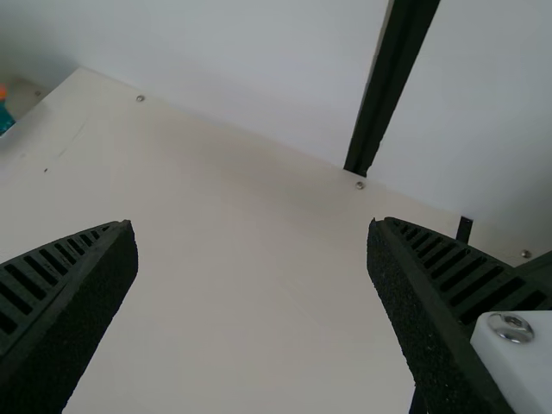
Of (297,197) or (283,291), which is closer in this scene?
(283,291)

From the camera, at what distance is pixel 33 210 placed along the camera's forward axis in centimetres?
51.6

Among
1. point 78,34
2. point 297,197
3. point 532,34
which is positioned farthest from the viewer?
point 78,34

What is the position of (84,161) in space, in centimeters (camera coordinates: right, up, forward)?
(-32.1, 7.5, 56.4)

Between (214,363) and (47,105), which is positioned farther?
(47,105)

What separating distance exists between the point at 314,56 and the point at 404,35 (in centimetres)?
11.3

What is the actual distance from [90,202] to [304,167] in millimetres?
344

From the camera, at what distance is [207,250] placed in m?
0.490

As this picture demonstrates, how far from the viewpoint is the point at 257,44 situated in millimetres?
438

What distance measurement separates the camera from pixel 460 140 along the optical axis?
414mm

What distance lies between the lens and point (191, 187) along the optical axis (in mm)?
542

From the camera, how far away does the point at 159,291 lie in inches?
18.13

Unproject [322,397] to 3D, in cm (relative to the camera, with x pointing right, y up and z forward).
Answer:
(5.4, -22.7, 40.1)

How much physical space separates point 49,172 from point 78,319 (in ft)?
1.906

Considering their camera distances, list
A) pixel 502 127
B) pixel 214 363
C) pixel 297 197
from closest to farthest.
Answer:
pixel 502 127 → pixel 214 363 → pixel 297 197

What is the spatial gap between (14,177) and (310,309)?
51.5 cm

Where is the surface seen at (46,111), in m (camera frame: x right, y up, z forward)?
(-0.426, 0.175, 0.619)

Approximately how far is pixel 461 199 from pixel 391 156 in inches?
4.86

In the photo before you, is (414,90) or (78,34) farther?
(78,34)

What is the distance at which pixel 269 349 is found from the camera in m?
0.427

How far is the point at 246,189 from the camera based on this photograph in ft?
1.780

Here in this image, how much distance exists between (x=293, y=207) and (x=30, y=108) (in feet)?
2.099

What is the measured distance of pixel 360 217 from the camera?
0.518 m
